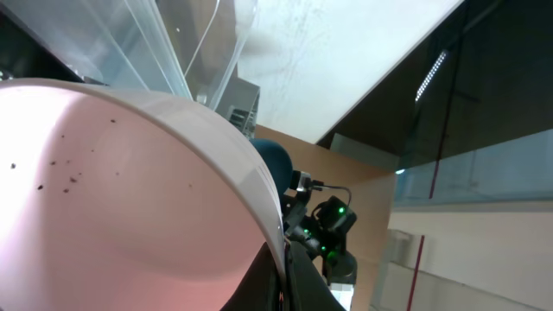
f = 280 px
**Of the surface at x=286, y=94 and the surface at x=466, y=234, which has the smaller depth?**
the surface at x=286, y=94

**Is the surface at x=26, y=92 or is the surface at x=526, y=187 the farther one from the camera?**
the surface at x=526, y=187

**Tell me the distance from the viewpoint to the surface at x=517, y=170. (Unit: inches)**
61.9 inches

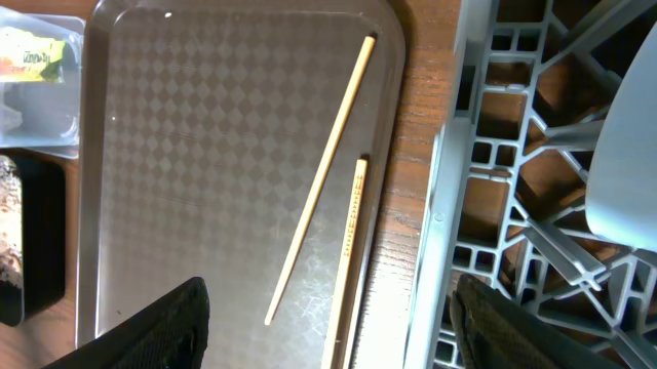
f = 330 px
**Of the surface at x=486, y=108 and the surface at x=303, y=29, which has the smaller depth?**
the surface at x=486, y=108

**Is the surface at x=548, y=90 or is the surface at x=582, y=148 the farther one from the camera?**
the surface at x=548, y=90

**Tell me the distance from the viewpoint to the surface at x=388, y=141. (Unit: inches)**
9.2 inches

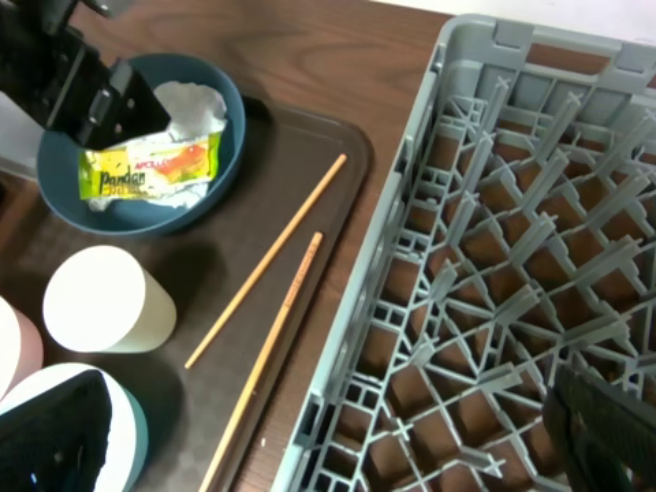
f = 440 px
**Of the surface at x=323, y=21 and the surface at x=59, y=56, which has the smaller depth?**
the surface at x=59, y=56

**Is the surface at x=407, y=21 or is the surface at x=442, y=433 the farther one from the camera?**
the surface at x=407, y=21

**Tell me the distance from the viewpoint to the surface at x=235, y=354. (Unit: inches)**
14.7 inches

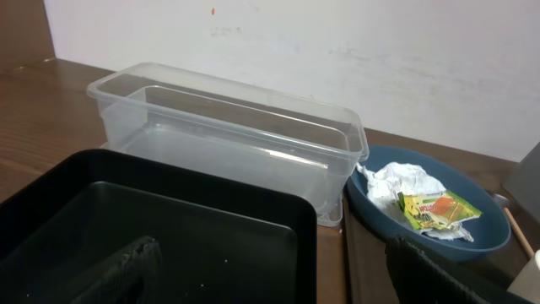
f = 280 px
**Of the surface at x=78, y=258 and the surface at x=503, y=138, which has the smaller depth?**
the surface at x=78, y=258

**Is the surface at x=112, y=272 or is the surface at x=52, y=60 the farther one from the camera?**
the surface at x=52, y=60

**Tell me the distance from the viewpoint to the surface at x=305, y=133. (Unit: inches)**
17.2 inches

